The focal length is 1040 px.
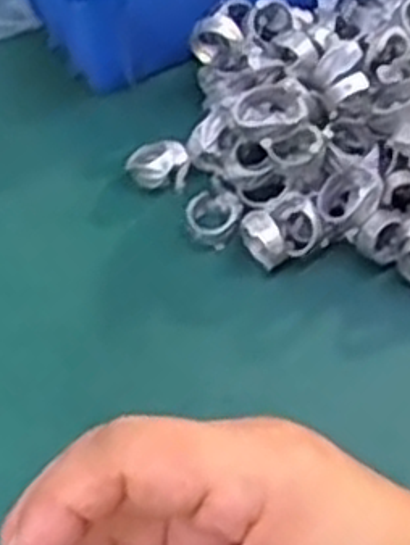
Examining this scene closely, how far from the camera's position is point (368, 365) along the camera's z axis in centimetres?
42.1

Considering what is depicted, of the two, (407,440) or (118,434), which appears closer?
(118,434)

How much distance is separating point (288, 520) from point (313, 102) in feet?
0.849

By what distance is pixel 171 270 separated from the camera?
1.488ft

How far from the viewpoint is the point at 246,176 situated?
46.5 cm

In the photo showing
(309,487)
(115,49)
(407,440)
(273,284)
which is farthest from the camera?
(115,49)

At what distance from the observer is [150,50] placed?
0.513 metres

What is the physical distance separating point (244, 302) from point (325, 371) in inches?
1.90

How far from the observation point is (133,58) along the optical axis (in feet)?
1.675

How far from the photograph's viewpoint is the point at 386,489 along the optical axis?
0.266 metres

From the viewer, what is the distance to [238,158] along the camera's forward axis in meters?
0.469

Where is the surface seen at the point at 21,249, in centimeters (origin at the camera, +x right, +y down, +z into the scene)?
(-8.0, -1.0, 46.4)

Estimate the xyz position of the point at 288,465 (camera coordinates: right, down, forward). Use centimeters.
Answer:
(2.0, 4.6, 24.6)

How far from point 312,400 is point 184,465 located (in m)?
0.175

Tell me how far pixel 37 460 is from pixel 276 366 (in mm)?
100

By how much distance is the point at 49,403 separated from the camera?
0.415m

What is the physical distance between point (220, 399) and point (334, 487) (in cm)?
16.3

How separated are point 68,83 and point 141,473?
331 millimetres

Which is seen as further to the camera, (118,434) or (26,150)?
(26,150)

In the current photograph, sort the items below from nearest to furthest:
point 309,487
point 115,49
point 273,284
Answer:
point 309,487 < point 273,284 < point 115,49

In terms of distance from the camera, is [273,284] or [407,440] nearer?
[407,440]

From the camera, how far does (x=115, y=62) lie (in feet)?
1.661

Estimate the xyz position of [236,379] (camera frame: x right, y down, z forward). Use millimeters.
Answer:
(13, 43, 415)
